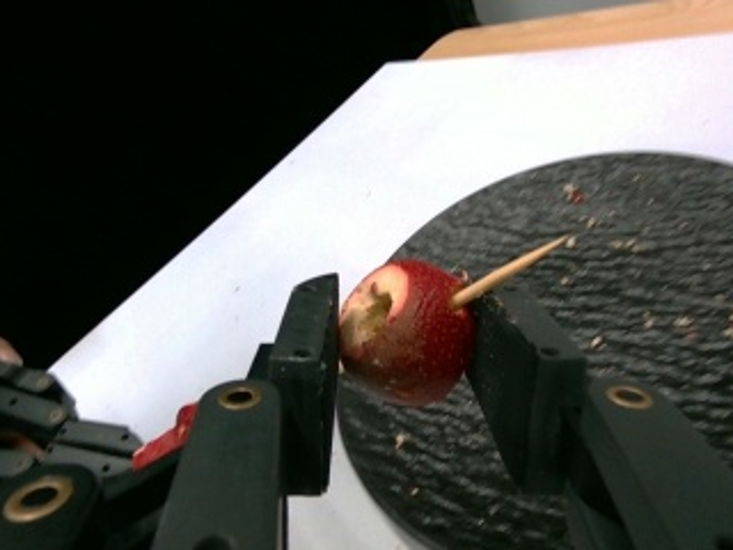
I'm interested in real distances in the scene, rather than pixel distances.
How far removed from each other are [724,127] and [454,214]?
0.147 metres

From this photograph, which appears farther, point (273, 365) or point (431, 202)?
point (431, 202)

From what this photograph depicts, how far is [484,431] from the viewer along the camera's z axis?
0.202 metres

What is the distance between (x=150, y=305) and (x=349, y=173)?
0.741 feet

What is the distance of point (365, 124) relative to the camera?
499 millimetres

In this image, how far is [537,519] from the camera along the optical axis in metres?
0.164

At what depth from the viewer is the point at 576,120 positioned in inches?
12.96

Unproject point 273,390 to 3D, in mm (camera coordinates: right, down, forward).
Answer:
(-13, 16, 69)

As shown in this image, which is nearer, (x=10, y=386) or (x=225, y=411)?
(x=225, y=411)

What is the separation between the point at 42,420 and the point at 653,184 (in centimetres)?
28.9

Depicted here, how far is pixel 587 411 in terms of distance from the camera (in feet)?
0.222

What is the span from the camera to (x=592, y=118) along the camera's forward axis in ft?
1.060

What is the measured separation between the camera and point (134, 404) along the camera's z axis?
1.221ft

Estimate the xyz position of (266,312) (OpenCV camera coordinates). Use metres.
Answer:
(-0.073, 0.028, 0.364)

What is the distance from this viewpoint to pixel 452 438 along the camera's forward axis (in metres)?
0.206

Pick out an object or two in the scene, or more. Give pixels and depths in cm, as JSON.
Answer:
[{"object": "red hollowed fruit", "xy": [404, 333], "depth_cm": 9.0}]

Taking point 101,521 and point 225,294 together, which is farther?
point 225,294

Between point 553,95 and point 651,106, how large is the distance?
0.257 ft
